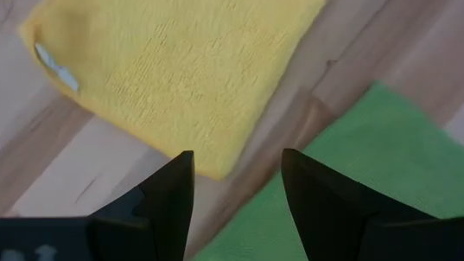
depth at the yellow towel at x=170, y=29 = 19.1 centimetres
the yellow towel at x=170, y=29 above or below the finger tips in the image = above
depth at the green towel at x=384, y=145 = 16.9 centimetres
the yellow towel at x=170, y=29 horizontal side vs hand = left
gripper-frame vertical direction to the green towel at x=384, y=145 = down
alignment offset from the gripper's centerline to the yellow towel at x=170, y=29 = left by 3.8 centimetres / up by 4.4 centimetres
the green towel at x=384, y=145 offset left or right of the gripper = right by 9.5 centimetres
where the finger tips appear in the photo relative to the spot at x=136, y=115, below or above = below
